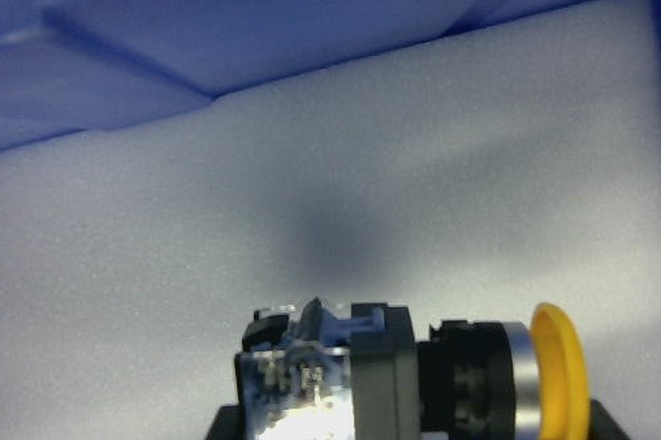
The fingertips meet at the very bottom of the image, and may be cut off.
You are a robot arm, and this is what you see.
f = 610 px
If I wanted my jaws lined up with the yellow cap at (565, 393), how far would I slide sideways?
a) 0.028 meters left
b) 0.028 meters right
b) 0.028 meters right
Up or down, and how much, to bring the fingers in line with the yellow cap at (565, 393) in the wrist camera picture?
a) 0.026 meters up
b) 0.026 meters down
a) 0.026 meters up
